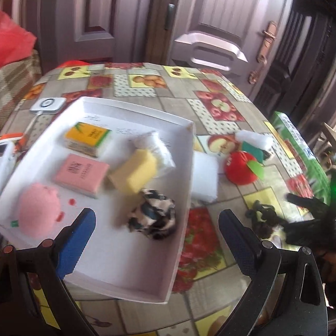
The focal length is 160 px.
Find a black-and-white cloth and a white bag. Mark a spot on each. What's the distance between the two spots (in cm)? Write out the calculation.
Black-and-white cloth: at (152, 215), depth: about 18.8 cm
White bag: at (156, 148), depth: about 24.3 cm
Offset in the image plane: about 8.7 cm
Depth offset = 24.3 - 18.8 = 5.5 cm
Straight-line distance = sqrt(offset in the image plane^2 + depth offset^2) = sqrt(8.7^2 + 5.5^2) = 10.3 cm
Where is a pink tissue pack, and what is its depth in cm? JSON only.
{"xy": [81, 173], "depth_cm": 20.4}
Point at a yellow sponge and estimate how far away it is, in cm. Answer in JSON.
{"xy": [134, 171], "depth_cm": 19.2}
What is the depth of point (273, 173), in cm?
31.9
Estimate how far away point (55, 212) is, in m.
0.17
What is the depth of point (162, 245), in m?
0.19
